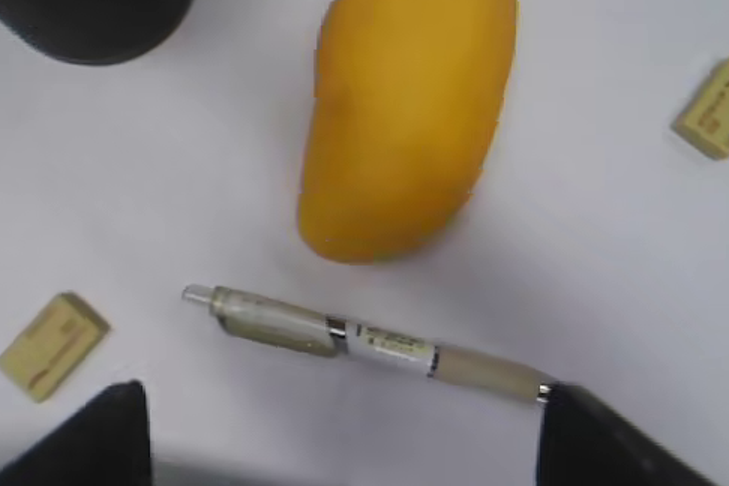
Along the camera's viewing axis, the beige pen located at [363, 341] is 26.0 centimeters out.
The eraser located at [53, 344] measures 2.2 centimeters across.
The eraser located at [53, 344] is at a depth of 25.3 centimeters.
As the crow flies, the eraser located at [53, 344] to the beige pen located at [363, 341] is 10.7 centimeters.
